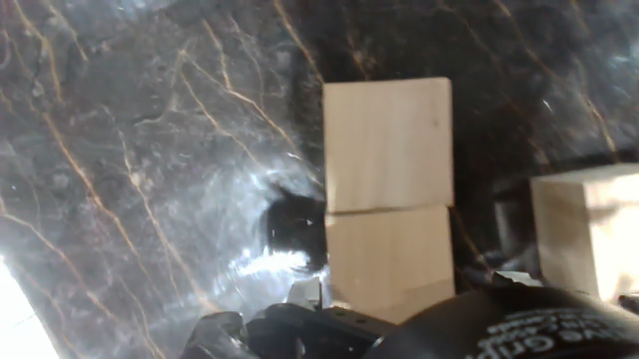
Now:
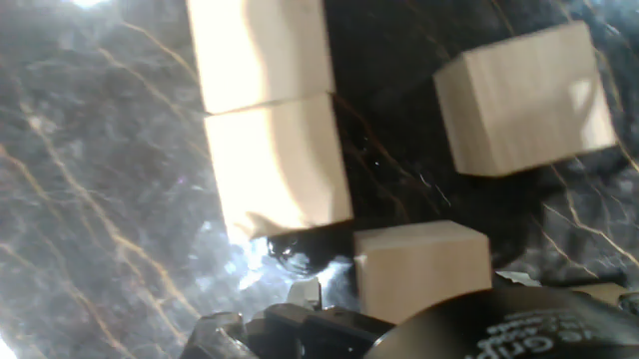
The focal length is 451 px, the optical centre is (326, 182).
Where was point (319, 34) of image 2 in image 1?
[446, 148]
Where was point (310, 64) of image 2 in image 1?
[433, 176]
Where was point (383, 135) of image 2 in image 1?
[473, 229]
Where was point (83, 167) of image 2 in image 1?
[177, 227]
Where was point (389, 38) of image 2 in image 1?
[491, 136]
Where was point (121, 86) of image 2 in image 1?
[224, 153]
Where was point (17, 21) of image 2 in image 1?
[128, 77]
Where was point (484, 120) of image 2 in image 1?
[596, 249]
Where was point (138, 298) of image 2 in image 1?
out of view
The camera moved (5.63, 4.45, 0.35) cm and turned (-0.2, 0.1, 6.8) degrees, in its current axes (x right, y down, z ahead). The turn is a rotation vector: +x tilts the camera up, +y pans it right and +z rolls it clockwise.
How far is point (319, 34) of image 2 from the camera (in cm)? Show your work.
Match in image 1: (446, 148)
Lens distortion: small
With the camera's turn undone = (446, 148) rotated by (0.2, -0.1, -6.8) degrees = (440, 133)
Disparity in x = 440 - 319 = 121 px
Pixels from centre = 440 - 326 = 114 px
Depth = (focal length * move right - pixels from centre * move ahead) / disparity = (451 * 5.63 - 114 * 0.35) / 121 = (2539.13 - 39.9) / 121 = 2499.23 / 121 = 20.7 cm
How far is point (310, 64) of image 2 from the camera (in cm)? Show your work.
Match in image 1: (433, 176)
Lens distortion: small
With the camera's turn undone = (433, 176) rotated by (0.2, -0.1, -6.8) degrees = (431, 162)
Disparity in x = 431 - 310 = 121 px
Pixels from centre = 431 - 326 = 105 px
Depth = (focal length * move right - pixels from centre * move ahead) / disparity = (451 * 5.63 - 105 * 0.35) / 121 = (2539.13 - 36.75) / 121 = 2502.38 / 121 = 20.7 cm
